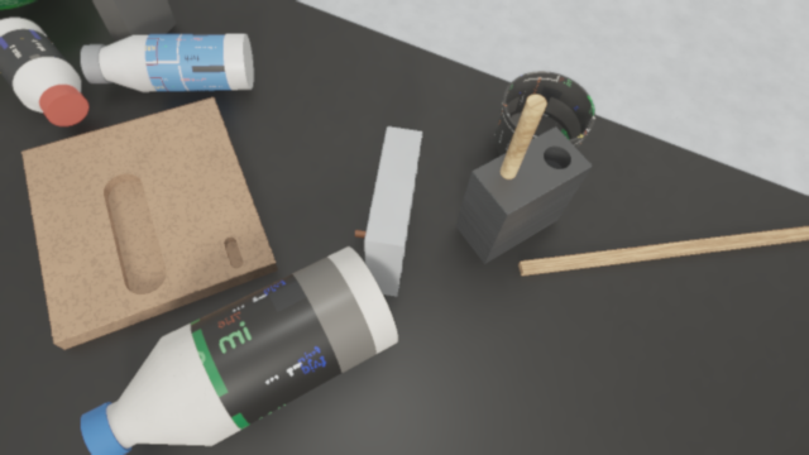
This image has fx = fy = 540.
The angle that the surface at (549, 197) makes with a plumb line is 1 degree.
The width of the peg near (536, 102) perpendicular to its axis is 0.01 meters.
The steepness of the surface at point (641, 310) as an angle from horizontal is 0 degrees.
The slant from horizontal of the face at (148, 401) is 33 degrees.
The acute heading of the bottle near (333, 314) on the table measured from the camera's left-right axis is 30 degrees.
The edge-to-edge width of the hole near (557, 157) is 0.02 meters.
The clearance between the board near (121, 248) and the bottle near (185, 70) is 0.01 meters.
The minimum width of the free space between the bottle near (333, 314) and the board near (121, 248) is 0.03 meters.
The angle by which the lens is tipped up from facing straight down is 28 degrees.
